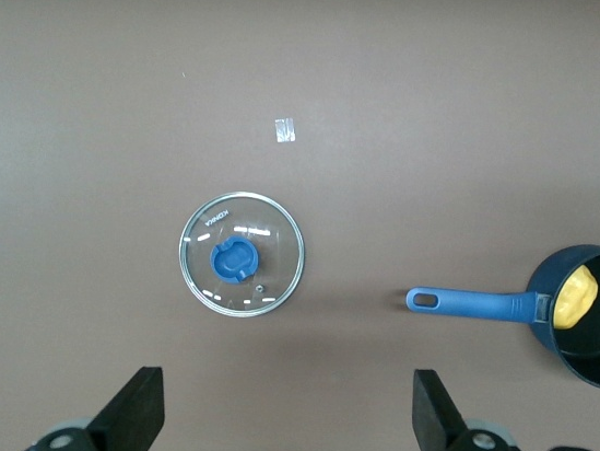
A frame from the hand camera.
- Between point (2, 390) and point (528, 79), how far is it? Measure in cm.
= 86.3
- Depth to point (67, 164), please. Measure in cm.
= 60.5
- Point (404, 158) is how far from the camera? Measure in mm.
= 570
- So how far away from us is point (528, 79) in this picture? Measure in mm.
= 550
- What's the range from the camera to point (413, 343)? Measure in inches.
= 23.1
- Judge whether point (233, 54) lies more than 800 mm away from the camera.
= No
